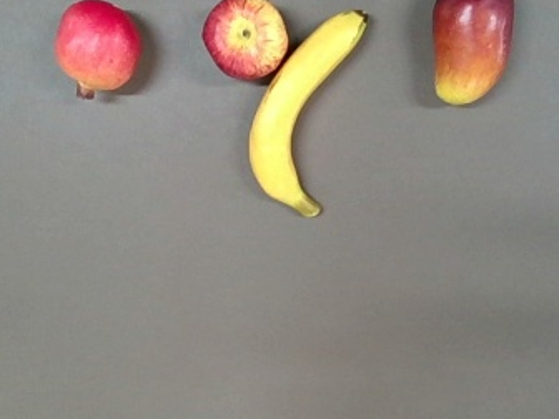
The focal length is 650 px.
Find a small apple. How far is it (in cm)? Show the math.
Pixel: (247, 37)
Edges: (210, 55), (281, 19)
Size in pixels = √((281 - 210)² + (55 - 19)²) = 80 px
True size ≈ 6.8 cm
Distance = focal length · true size / size in pixels = 650 · 6.8 / 80 = 55.2 cm
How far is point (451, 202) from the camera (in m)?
0.617
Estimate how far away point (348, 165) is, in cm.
62.1
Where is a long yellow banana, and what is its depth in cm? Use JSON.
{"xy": [320, 54], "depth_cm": 56.8}
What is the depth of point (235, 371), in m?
0.672
